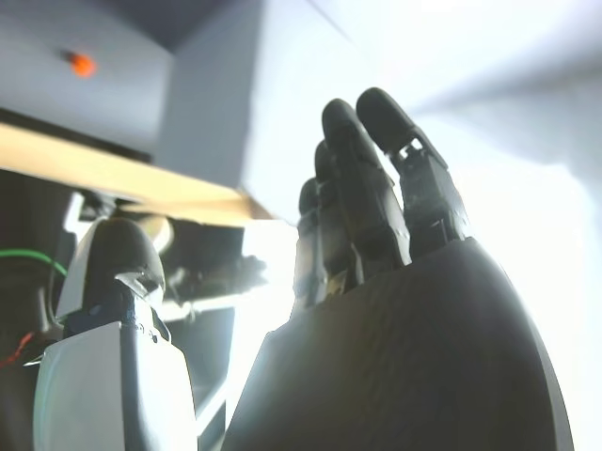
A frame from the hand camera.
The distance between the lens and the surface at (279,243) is 22.8 in.
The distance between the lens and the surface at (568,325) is 10.5 in.
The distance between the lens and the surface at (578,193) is 10.9 in.
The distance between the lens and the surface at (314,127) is 10.3 in.
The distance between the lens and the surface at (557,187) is 11.4 in.
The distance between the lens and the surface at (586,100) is 11.6 in.
